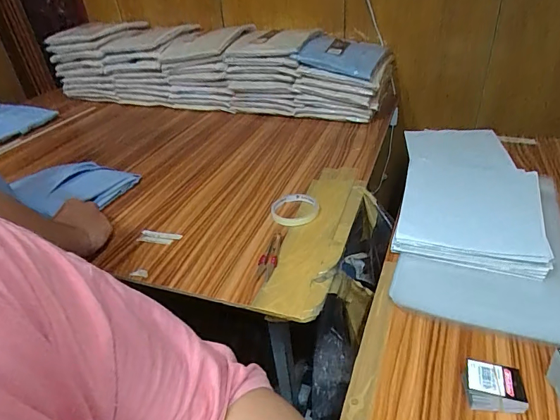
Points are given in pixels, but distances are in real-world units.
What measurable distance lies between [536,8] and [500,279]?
2.815ft

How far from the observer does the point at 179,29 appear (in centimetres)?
127.7

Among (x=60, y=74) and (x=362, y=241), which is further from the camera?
(x=60, y=74)

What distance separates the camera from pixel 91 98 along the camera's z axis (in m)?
1.328

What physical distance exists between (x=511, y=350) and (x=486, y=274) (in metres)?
0.137

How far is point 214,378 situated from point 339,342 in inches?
15.71

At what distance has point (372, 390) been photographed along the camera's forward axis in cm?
42.2

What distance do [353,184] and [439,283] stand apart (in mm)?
273

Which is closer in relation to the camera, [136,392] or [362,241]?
[136,392]

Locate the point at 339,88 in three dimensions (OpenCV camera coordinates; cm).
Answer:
(15.8, -32.4, 103.9)

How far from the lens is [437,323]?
0.481 m

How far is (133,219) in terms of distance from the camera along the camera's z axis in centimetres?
74.0

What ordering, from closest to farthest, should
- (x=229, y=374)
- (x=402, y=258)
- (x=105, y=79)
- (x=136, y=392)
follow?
(x=136, y=392) → (x=229, y=374) → (x=402, y=258) → (x=105, y=79)

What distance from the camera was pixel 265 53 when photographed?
1.028 m

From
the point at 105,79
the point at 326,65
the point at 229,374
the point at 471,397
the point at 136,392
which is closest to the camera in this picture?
the point at 136,392

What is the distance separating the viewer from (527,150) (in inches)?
33.88

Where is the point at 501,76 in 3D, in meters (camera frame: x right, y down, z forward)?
(0.668, -0.402, 1.156)

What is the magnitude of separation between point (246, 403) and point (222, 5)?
4.319 feet

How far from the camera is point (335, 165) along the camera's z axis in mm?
891

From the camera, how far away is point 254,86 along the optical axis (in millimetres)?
1108

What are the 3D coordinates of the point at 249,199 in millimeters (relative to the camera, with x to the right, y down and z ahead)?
(-59, -20, 769)

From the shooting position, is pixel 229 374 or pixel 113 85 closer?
pixel 229 374

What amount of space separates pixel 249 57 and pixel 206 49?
125 mm
